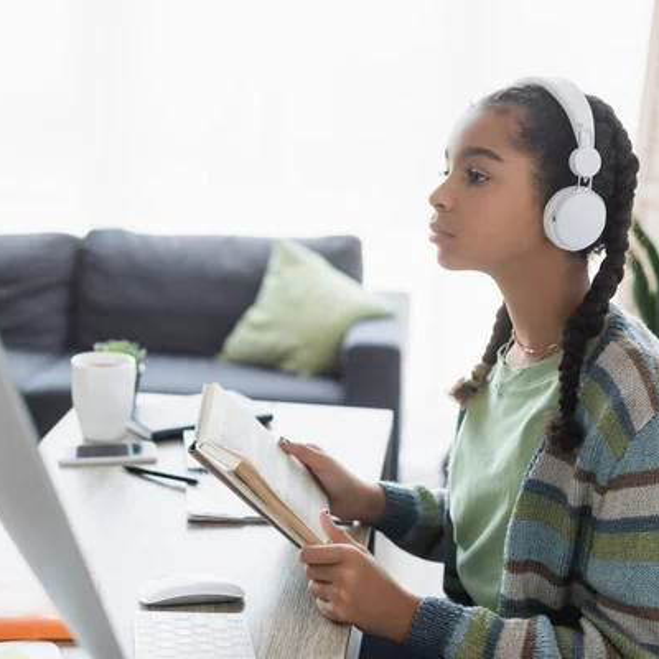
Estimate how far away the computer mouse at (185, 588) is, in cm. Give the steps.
Edge pixels: (138, 594), (242, 588)
Real size across the view ≈ 11.1 cm
Apparent size = √((242 − 138)² + (594 − 588)²) = 104 px
Focal length ≈ 1060 px
Depth = focal length × real size / apparent size = 1060 × 11.1 / 104 = 113.1 cm
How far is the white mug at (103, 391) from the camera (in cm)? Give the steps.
Edge pixels: (103, 351), (103, 443)
Real size across the view ≈ 14.4 cm
Apparent size = 443 − 351 = 92 px
Depth = focal length × real size / apparent size = 1060 × 14.4 / 92 = 165.9 cm
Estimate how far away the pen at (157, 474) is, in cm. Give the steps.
Edge pixels: (125, 468), (198, 482)
Real size across the view ≈ 10.8 cm
Apparent size = √((198 − 125)² + (482 − 468)²) = 74 px
Depth = focal length × real size / apparent size = 1060 × 10.8 / 74 = 154.7 cm
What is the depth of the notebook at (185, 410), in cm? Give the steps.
Edge pixels: (130, 419), (273, 415)
Real size across the view ≈ 24.3 cm
Apparent size = √((273 − 130)² + (419 − 415)²) = 143 px
Depth = focal length × real size / apparent size = 1060 × 24.3 / 143 = 180.1 cm
